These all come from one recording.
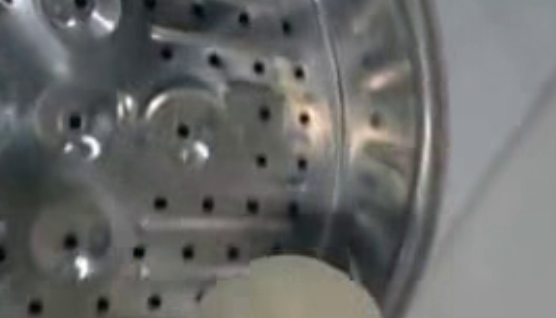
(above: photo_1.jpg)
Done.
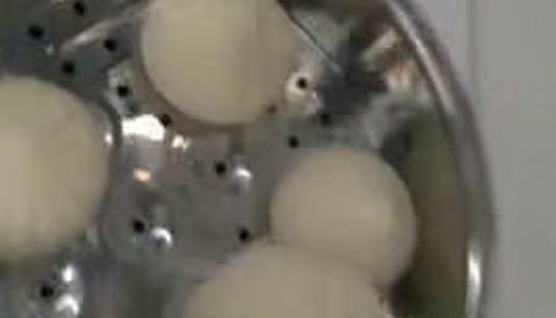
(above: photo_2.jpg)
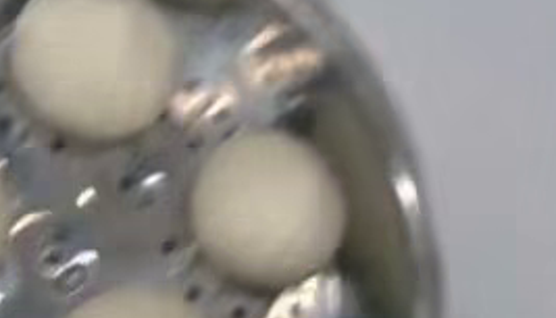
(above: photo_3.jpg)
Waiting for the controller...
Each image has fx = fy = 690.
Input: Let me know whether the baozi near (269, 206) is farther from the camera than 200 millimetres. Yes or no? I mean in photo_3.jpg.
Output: Yes.
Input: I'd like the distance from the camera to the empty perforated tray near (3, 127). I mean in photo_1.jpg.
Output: From the lens, the empty perforated tray near (3, 127) is about 284 millimetres away.
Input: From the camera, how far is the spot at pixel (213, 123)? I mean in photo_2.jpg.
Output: The depth of the spot at pixel (213, 123) is 342 millimetres.
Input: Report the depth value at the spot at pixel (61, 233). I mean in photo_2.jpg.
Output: The distance between the camera and the spot at pixel (61, 233) comes out to 270 millimetres.
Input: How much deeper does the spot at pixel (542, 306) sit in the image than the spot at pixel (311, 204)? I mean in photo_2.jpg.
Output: The spot at pixel (542, 306) sits deeper in the scene than the spot at pixel (311, 204), by 189 millimetres.
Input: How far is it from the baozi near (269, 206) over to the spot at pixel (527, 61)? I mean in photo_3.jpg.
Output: The direct distance between the baozi near (269, 206) and the spot at pixel (527, 61) works out to 263 millimetres.
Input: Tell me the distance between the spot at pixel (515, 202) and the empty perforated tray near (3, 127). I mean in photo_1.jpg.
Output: The 3D distance between the spot at pixel (515, 202) and the empty perforated tray near (3, 127) comes to 447 millimetres.
